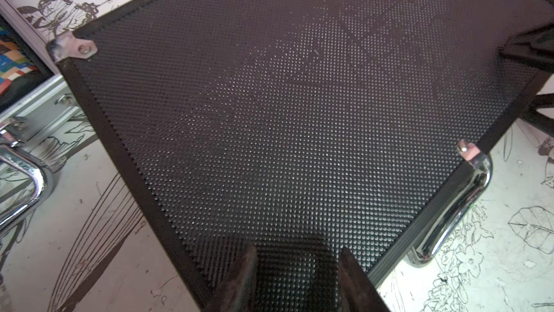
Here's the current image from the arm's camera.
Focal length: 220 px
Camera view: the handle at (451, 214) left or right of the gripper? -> right
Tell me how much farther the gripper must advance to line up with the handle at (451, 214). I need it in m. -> 0.027
